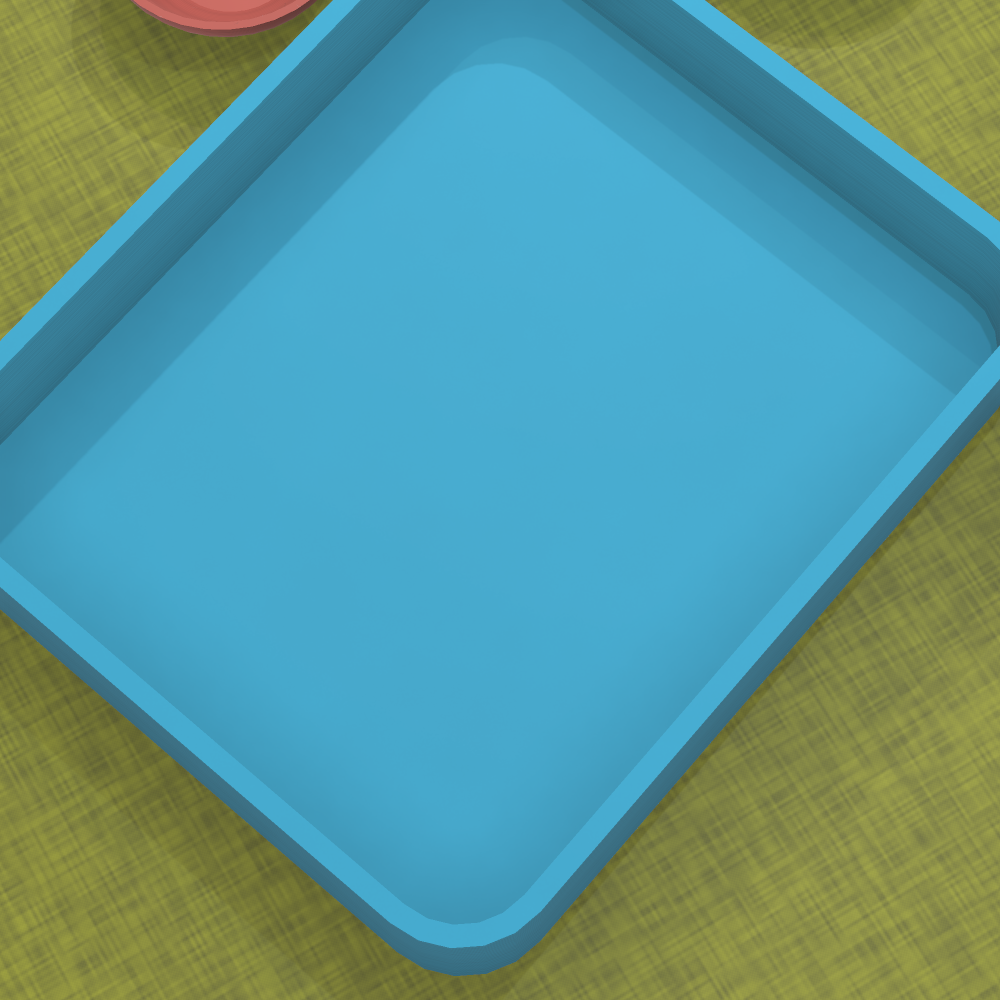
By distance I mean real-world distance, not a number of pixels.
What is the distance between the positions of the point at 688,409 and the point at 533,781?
14.3cm

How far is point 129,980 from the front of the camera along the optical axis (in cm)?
98.8

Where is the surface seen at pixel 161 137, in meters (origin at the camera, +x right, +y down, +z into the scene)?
(-0.122, -0.131, 1.085)

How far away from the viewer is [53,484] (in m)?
1.04

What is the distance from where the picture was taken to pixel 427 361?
1.05 metres

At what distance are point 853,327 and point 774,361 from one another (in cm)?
3.1

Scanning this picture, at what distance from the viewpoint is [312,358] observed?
41.48 inches

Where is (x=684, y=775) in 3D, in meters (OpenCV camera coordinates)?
(0.062, 0.092, 1.008)

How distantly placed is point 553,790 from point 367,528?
4.41 inches

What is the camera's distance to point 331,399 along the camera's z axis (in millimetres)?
1049

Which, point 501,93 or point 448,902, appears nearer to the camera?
point 448,902

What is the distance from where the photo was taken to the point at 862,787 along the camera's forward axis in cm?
100.6

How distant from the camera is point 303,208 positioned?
1072 mm

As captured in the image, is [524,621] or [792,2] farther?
[792,2]

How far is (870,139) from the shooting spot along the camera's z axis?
1025 millimetres

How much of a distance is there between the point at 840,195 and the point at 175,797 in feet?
1.04

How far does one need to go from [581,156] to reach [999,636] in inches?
8.94

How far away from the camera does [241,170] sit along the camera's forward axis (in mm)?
1058

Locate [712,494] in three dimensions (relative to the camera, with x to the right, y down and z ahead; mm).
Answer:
(73, -2, 1036)

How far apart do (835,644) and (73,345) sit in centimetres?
28.1
